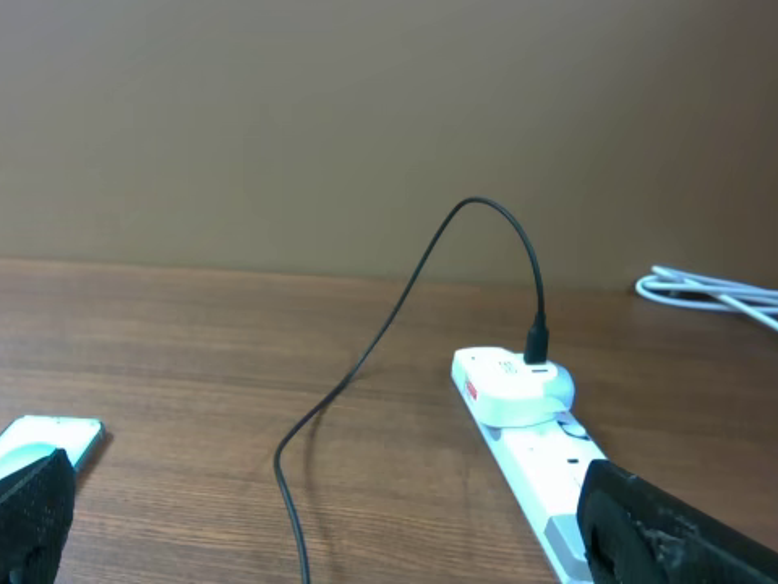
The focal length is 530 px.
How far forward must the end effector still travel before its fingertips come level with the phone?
22 centimetres
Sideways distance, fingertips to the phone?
left: 20 centimetres
